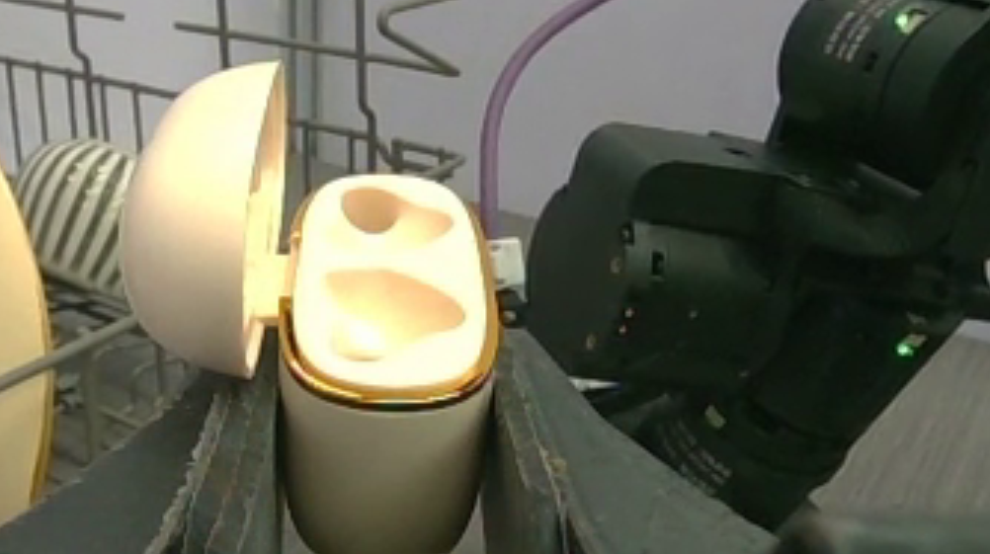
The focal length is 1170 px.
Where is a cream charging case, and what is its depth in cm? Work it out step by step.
Position in the image: (380, 297)
Edges: (178, 101), (477, 496)
Apparent size = sqrt((477 - 178)^2 + (496 - 101)^2) = 495 px
Actual size ≈ 5.2 cm
Distance from the camera = focal length * actual size / apparent size = 1170 * 5.2 / 495 = 12.3 cm
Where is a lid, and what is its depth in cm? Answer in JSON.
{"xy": [203, 229], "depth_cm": 11.1}
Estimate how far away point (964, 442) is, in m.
0.638
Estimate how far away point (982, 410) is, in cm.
67.0
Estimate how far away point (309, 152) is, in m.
1.069
